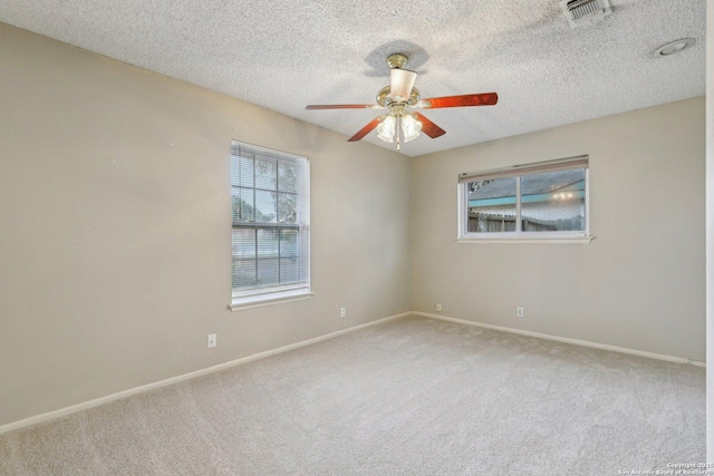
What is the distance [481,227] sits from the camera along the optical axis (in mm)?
4566

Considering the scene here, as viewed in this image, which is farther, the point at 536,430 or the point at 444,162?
the point at 444,162

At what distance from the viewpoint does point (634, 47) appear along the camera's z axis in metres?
2.26

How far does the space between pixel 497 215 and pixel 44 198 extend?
4447 millimetres

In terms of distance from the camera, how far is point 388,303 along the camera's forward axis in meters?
4.75

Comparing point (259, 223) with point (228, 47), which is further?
point (259, 223)

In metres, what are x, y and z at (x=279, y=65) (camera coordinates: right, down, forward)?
(-0.57, -1.28, 2.51)

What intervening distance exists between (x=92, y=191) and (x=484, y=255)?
4092 millimetres

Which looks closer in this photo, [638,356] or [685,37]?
[685,37]

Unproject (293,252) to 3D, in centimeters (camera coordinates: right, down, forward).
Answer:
(-68, 16, 368)

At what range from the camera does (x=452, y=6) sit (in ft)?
6.17

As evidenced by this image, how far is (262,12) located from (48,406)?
2797mm

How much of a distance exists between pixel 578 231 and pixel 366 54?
3063 mm

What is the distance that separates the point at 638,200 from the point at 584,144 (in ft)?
2.56

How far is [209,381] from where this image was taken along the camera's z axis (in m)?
2.74

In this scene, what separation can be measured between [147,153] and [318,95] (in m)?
1.46

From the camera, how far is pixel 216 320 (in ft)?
9.84

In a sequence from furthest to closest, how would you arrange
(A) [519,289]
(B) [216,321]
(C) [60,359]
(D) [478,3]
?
(A) [519,289] → (B) [216,321] → (C) [60,359] → (D) [478,3]

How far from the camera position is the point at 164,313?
2.69 m

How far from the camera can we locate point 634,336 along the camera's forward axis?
133 inches

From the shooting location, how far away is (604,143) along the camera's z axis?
354cm

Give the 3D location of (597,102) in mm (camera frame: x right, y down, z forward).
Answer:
(2233, -1264, 3150)

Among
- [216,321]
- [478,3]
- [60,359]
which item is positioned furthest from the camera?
[216,321]
